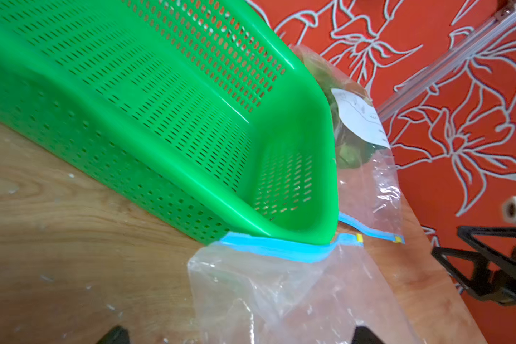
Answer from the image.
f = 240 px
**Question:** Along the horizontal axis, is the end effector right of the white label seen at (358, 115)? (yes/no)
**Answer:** no

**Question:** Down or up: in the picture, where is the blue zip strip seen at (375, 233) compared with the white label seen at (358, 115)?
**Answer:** down

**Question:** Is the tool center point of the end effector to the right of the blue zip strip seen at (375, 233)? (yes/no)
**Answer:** no

